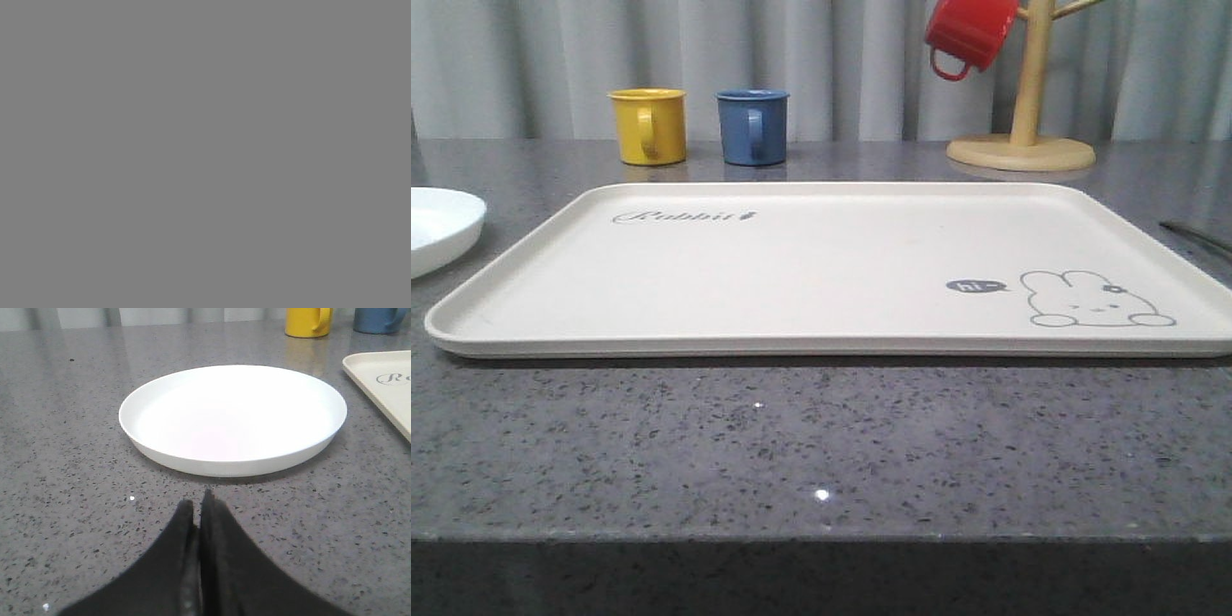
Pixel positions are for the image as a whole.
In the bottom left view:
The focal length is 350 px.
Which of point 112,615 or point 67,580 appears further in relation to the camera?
point 67,580

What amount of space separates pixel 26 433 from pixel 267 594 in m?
0.301

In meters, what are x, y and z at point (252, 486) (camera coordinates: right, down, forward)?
(0.030, 0.016, 0.229)

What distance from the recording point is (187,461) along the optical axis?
0.226 m

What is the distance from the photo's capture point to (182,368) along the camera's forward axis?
444 millimetres

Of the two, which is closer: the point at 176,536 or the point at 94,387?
the point at 176,536

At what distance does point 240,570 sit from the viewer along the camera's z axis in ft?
0.250

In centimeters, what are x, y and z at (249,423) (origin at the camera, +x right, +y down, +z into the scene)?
(3.8, -3.3, 30.1)

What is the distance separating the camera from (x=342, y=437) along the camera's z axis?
10.85 inches

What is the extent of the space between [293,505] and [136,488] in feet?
0.330

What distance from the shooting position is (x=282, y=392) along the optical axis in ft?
1.123

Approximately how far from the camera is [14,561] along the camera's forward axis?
0.611ft

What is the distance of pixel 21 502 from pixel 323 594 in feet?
0.607

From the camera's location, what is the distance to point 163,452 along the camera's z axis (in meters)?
0.234

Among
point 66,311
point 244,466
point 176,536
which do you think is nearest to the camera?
point 176,536

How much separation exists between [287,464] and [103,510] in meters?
0.119

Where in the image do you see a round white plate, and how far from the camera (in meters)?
[233,417], 0.312 meters

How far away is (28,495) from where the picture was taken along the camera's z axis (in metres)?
0.234
